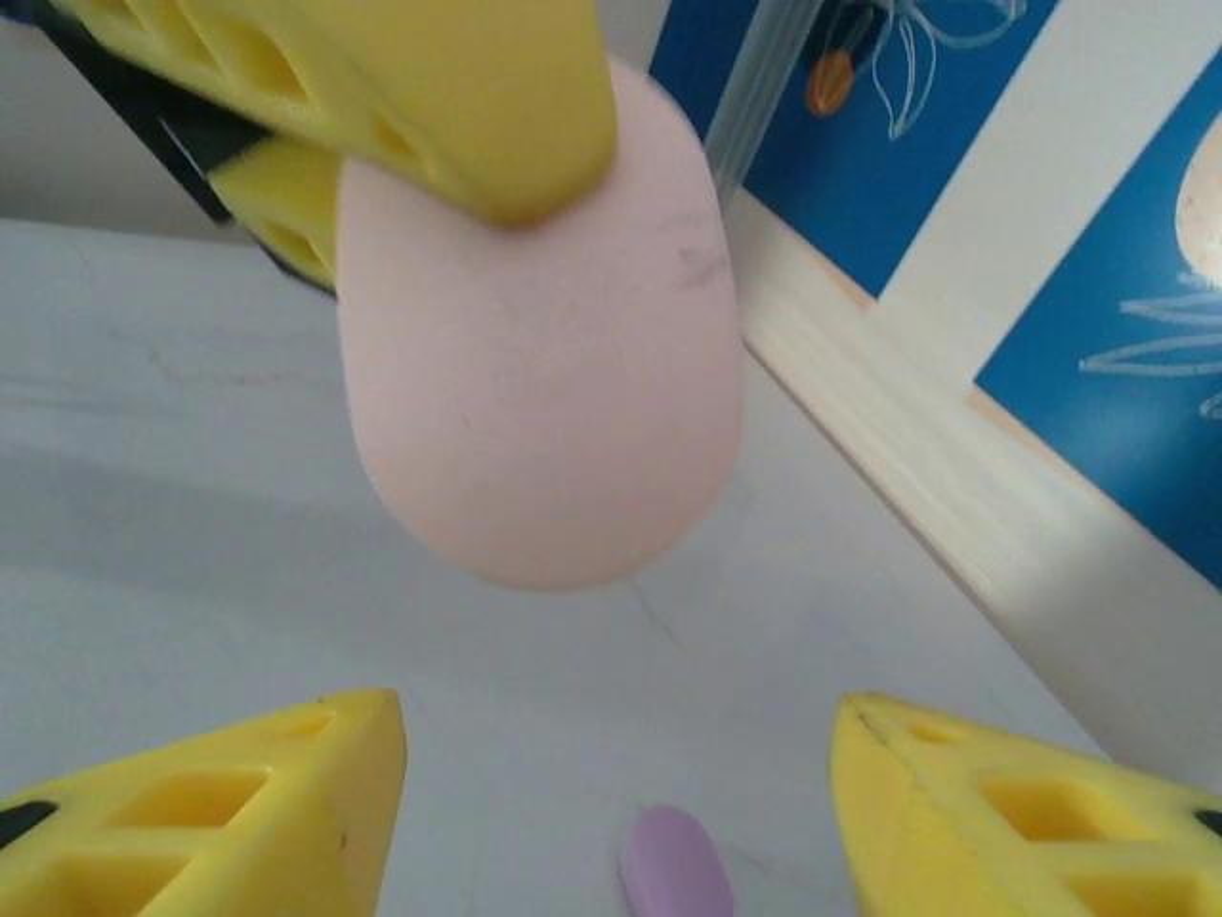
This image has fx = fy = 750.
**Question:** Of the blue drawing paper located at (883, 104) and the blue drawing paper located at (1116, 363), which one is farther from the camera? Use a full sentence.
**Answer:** For the blue drawing paper located at (1116, 363) versus the blue drawing paper located at (883, 104), the deeper object is the blue drawing paper located at (883, 104).

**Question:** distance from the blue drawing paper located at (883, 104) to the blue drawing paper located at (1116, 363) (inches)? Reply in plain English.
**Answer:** Straight-line distance, the blue drawing paper located at (883, 104) to the blue drawing paper located at (1116, 363): 12.8 in.

